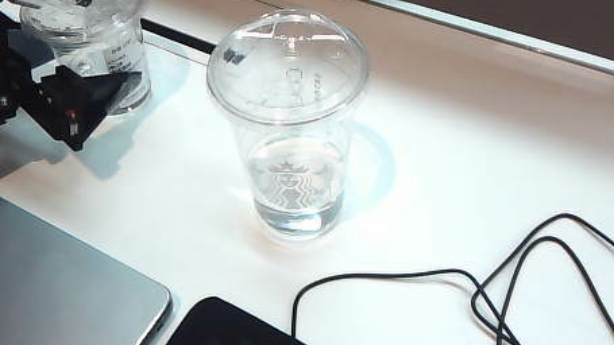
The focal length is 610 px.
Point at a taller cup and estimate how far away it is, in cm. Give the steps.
Pixel: (288, 74)
Edge pixels: (237, 146), (359, 97)
Span in the image = √((359 - 237)² + (146 - 97)²) = 131 px
Physical span ≈ 8.0 cm
Depth = focal length · physical span / span in the image = 610 · 8.0 / 131 = 37.3 cm
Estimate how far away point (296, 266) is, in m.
0.431
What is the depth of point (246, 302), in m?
0.415
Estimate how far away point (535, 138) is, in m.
0.495
